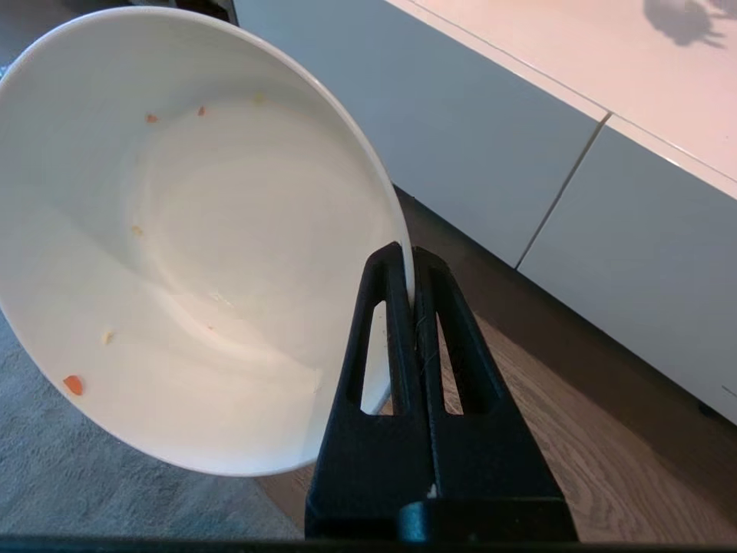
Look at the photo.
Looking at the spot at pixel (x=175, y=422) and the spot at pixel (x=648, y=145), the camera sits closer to the spot at pixel (x=175, y=422).
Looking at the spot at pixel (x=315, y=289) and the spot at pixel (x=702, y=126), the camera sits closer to the spot at pixel (x=315, y=289).
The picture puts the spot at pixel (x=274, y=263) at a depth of 7.1 in.
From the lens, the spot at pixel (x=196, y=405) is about 6.8 in away.
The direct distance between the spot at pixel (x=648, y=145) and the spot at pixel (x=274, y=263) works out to 17.2 in.
